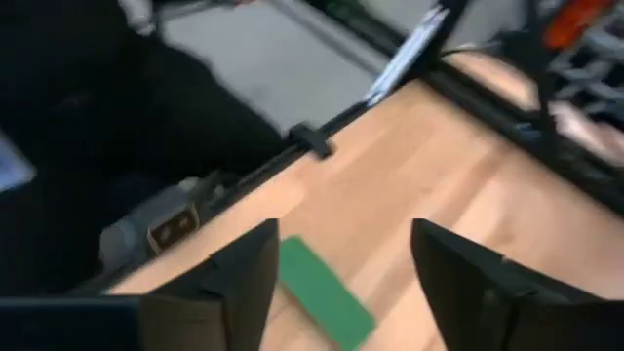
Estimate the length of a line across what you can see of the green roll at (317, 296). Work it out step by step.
Physical span ≈ 3.7 cm
Edge pixels: (304, 308), (338, 279)
Span in the image = √((338 - 304)² + (308 - 279)²) = 45 px
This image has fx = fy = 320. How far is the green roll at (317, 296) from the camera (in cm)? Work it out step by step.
Distance from the camera = focal length × physical span / span in the image = 320 × 3.7 / 45 = 26.3 cm
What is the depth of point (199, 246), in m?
0.299
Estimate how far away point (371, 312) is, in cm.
28.9
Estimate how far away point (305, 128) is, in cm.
39.9
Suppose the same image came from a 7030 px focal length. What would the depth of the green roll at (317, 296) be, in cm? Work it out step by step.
Distance from the camera = focal length × physical span / span in the image = 7030 × 3.7 / 45 = 578.0 cm
